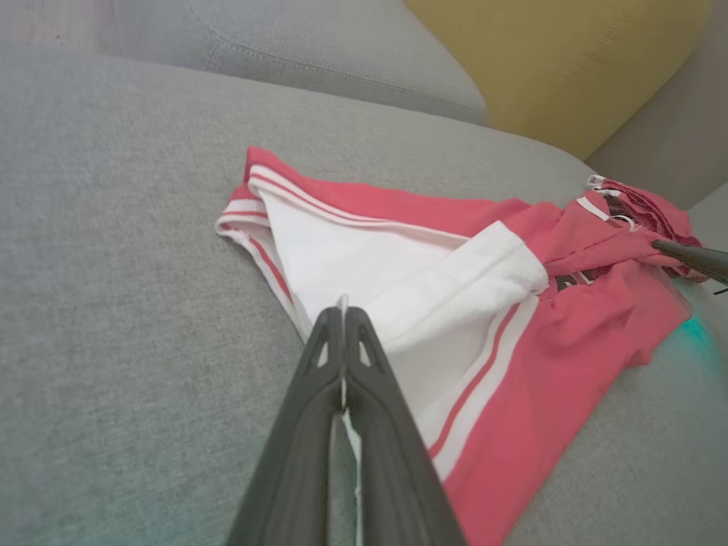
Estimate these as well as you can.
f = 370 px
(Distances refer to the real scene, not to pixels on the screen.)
- Can you measure the point at (148, 324) to the point at (438, 31)? Use a full sentence.
- distance from the point at (148, 324) to the point at (438, 31) is roughly 93.0cm
- Give me the range from the camera to the point at (140, 332). Use a full sentence.
- The distance from the camera to the point at (140, 332) is 12.5cm.
- What's the range from the camera to the point at (438, 31)? Use a full sentence.
- The point at (438, 31) has a depth from the camera of 83.7cm.
- What's the z-distance of the point at (154, 133) from the camera? Use a full sentence.
- The camera's distance to the point at (154, 133) comes out to 19.2cm.
- Tell me how far into the scene the point at (403, 299) sits, measured from the camera. Use a full sentence.
- The depth of the point at (403, 299) is 15.1cm.
- What distance is the point at (694, 338) from the camera at? Use a full sentence.
- The estimated depth of the point at (694, 338) from the camera is 36.7cm.
